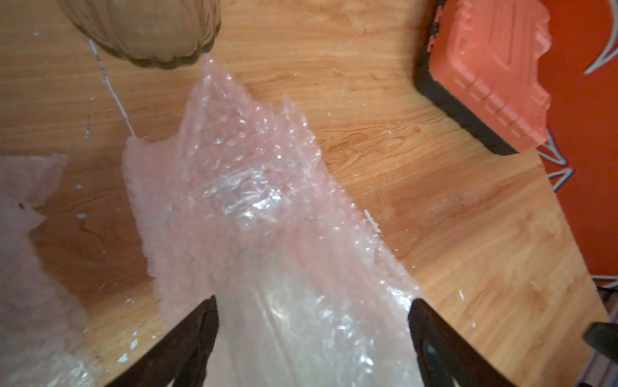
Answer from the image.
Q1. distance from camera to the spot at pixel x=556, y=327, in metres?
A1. Roughly 0.301 metres.

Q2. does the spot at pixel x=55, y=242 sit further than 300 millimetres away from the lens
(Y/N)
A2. N.

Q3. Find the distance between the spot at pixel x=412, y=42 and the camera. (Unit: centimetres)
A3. Roughly 30.2 centimetres.

